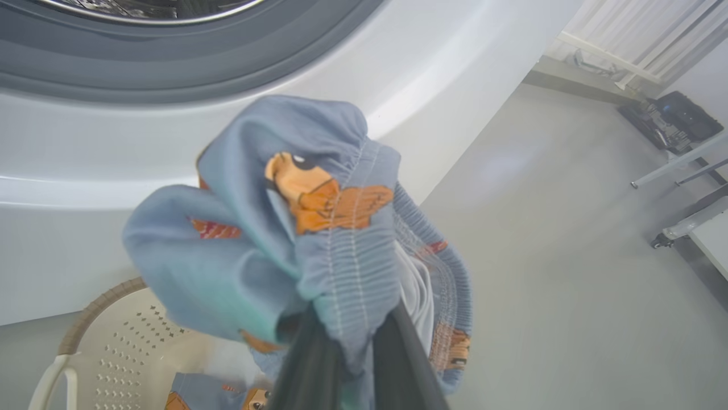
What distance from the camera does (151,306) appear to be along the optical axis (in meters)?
0.268

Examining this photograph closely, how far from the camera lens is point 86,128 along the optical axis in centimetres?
15.0

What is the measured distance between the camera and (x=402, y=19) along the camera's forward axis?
170 mm

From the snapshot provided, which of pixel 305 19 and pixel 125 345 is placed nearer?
pixel 305 19

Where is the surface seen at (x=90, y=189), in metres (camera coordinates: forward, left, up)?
(0.177, 0.176, 0.005)

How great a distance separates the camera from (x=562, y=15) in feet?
0.631

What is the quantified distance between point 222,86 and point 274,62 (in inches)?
1.36

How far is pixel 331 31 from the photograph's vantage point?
15.9cm

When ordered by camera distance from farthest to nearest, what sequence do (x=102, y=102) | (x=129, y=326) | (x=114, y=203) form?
(x=129, y=326)
(x=114, y=203)
(x=102, y=102)

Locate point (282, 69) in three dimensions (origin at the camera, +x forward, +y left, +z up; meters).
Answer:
(0.167, 0.047, 0.076)

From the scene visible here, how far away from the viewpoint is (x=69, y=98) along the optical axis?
0.458 feet

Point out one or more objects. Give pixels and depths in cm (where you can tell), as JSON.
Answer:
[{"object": "basket", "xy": [96, 307], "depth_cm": 22.8}, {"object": "clothes", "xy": [296, 238]}]

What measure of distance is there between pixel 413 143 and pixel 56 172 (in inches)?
9.90

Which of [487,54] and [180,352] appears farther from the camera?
[180,352]

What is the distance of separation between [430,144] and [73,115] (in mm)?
254

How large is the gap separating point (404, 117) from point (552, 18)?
121 millimetres

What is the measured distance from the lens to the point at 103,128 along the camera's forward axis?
15.5cm

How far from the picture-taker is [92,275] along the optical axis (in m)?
0.234
